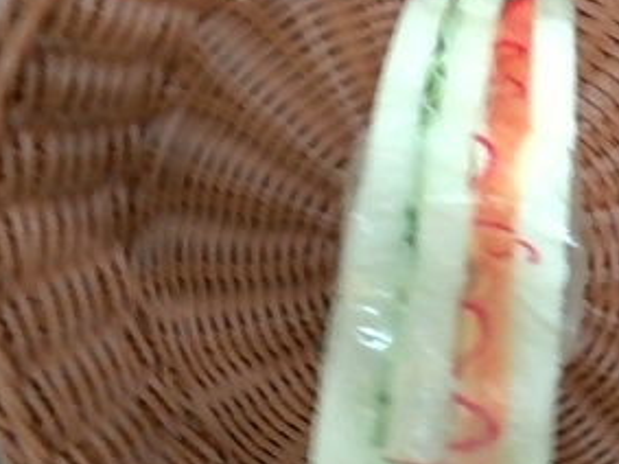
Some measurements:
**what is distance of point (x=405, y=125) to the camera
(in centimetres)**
I'd estimate 20.6 centimetres.

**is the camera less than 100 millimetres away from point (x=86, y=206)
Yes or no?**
no

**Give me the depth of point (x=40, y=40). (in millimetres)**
It's about 245 millimetres away.

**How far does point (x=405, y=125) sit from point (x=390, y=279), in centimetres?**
My estimate is 4.3 centimetres.

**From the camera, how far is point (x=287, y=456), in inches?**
That's 11.6 inches.

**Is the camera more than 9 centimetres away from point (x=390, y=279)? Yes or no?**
yes

